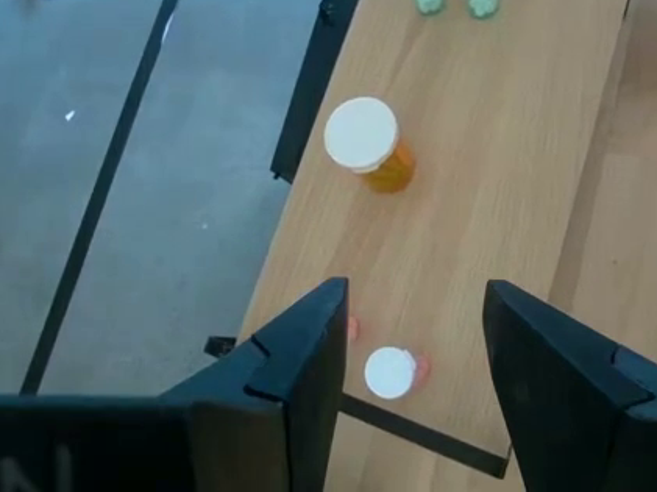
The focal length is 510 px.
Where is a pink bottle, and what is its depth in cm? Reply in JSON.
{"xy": [392, 372], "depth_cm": 27.4}
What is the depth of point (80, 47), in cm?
179.9
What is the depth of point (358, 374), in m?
0.326
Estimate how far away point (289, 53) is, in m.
1.527
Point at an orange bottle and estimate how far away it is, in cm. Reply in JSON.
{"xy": [369, 141], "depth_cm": 29.0}
